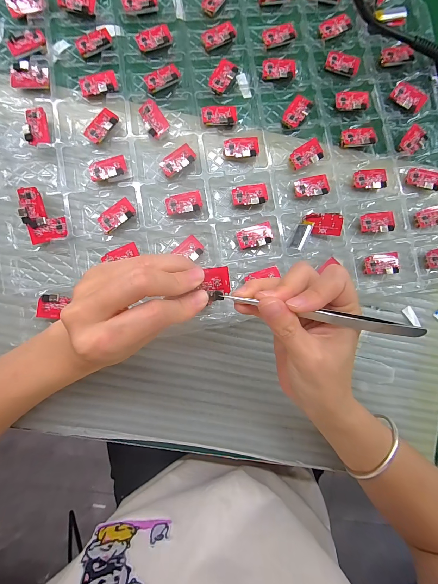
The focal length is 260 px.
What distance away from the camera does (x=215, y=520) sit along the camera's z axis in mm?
224

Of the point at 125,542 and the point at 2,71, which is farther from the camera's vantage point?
the point at 2,71

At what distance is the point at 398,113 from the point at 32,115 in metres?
0.38

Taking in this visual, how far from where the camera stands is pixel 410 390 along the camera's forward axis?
282mm

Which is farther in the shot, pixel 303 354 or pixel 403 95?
pixel 403 95

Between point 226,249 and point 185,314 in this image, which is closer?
point 185,314

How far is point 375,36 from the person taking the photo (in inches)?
10.79

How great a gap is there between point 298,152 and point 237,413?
27.2cm

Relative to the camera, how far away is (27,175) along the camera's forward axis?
0.24m

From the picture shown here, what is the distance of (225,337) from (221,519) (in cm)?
14.8

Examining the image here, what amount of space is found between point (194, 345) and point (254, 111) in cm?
25.4

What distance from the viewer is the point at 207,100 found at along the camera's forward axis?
10.28 inches

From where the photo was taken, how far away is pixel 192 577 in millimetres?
185

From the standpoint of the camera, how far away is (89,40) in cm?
24.8

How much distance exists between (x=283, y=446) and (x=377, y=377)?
0.12 metres

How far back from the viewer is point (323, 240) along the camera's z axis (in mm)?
274

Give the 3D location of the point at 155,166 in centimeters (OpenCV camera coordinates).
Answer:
(-6.6, -13.0, 26.0)

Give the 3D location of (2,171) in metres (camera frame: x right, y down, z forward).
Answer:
(-0.203, -0.114, 0.236)

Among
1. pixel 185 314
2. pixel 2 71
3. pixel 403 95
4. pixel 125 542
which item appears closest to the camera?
pixel 185 314

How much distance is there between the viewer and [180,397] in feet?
0.87

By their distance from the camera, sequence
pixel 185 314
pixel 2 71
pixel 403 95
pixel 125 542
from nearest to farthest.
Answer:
1. pixel 185 314
2. pixel 125 542
3. pixel 2 71
4. pixel 403 95

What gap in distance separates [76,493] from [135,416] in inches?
39.97

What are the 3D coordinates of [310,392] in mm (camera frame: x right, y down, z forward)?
(61, 66, 177)
